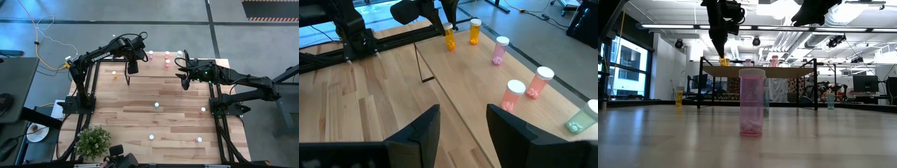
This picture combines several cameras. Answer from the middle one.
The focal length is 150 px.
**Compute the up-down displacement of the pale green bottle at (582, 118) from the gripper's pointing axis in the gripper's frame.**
2.7 in down.

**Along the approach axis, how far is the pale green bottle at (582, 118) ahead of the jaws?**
3.6 in.

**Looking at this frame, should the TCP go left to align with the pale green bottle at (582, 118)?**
No.

